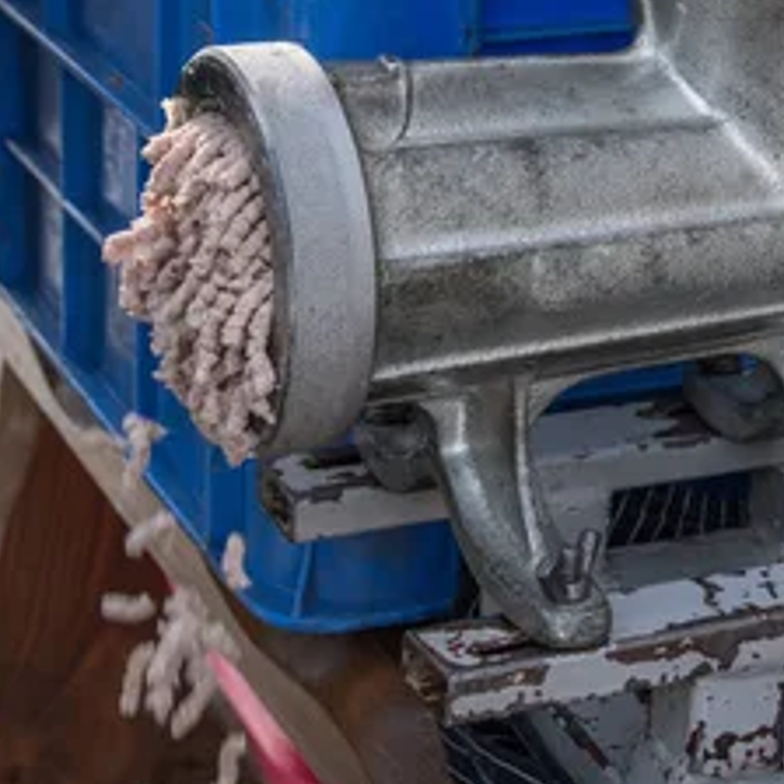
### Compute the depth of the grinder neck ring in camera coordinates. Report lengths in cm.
98.7 cm

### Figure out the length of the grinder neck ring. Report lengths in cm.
11.0 cm

